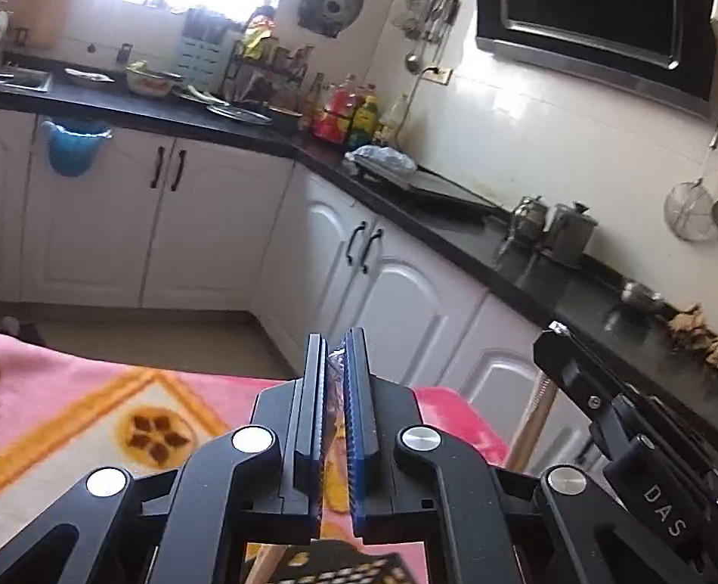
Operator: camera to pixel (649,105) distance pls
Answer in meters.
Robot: 1.107 meters
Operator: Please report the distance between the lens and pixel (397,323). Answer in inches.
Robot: 45.1 inches
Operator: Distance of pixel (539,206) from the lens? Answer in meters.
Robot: 1.253 meters
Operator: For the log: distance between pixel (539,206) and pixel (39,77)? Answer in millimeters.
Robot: 1565 millimeters
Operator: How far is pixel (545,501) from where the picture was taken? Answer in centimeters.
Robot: 7.1 centimeters
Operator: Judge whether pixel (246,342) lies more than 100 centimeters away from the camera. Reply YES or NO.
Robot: YES
